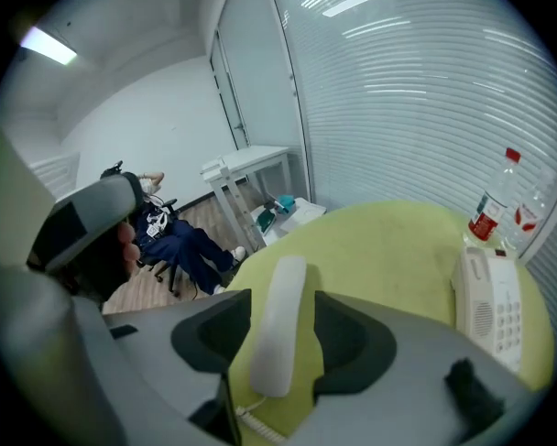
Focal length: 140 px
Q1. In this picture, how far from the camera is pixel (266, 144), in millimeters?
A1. 1247

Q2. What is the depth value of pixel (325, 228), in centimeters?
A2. 31.7

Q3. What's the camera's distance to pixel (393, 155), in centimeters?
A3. 40.0

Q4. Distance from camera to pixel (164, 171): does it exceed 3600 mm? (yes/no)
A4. No.

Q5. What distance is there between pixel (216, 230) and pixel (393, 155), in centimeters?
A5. 185.0

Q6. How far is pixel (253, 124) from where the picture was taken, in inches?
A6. 49.8

